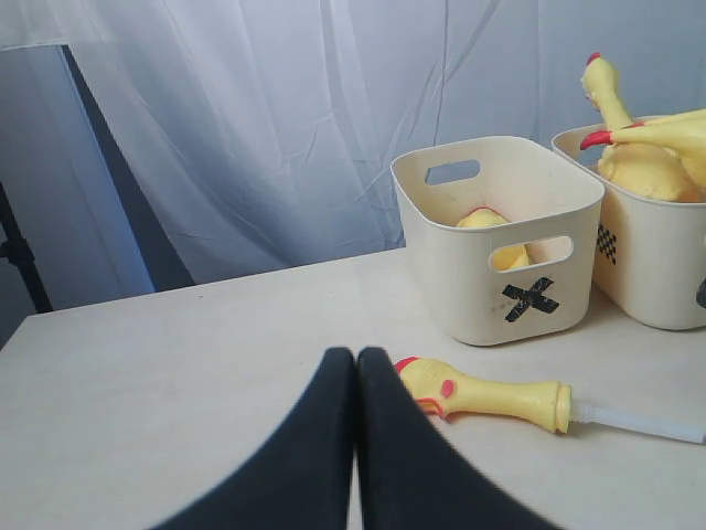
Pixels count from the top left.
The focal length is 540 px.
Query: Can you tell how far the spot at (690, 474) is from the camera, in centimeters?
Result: around 40.5 cm
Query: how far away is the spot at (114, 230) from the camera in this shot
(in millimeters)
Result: around 1101 mm
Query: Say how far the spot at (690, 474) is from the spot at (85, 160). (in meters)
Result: around 1.019 m
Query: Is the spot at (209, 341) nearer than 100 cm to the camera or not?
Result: yes
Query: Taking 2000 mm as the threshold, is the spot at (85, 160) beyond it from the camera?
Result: no
